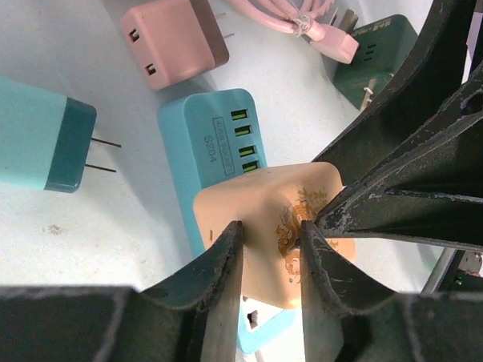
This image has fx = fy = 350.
1. Tell me which is closer to the gripper's fingertips, the beige cube plug or the teal power strip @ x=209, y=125.
A. the beige cube plug
B. the teal power strip
A
2. Horizontal position check: is the pink adapter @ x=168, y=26 right or left of the beige cube plug in the image?
A. right
B. left
B
3. On screen, must the beige cube plug move down or up to reach the pink adapter?
A. up
B. down
A
